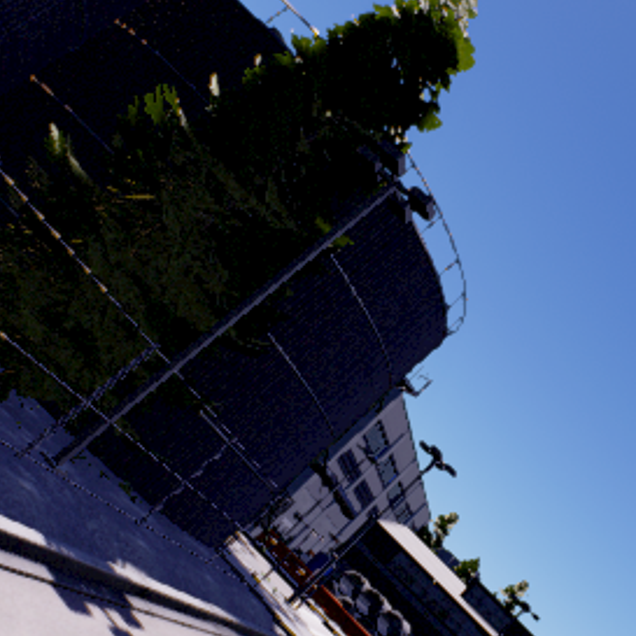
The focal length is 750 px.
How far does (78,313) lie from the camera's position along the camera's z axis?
18164 mm

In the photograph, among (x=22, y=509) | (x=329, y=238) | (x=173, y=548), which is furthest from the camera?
(x=173, y=548)

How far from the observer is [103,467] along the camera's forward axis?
2219 cm

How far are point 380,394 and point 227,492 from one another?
24.7 ft

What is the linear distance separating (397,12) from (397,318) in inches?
387

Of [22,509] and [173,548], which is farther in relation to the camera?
[173,548]

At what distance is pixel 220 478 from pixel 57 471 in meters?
9.25

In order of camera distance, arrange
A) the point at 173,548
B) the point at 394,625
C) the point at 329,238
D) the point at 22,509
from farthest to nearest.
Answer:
the point at 394,625
the point at 173,548
the point at 329,238
the point at 22,509

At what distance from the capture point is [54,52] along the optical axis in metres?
15.5

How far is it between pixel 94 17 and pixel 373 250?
11970mm

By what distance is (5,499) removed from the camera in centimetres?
1230

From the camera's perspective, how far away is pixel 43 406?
21917 mm

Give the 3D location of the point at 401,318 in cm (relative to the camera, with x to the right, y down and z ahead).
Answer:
(320, 10, 2670)

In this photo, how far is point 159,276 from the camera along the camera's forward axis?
17906mm

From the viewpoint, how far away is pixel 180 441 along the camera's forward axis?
23.6 metres

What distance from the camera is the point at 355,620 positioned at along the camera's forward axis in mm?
49701

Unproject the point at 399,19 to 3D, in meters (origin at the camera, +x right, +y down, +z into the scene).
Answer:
(2.40, -7.94, 20.77)

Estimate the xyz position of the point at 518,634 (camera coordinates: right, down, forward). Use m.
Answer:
(16.62, 26.21, 57.49)

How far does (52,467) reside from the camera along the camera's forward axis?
16.2m

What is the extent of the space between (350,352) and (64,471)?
38.2 feet

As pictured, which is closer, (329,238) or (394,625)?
(329,238)

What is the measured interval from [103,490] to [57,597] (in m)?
8.93
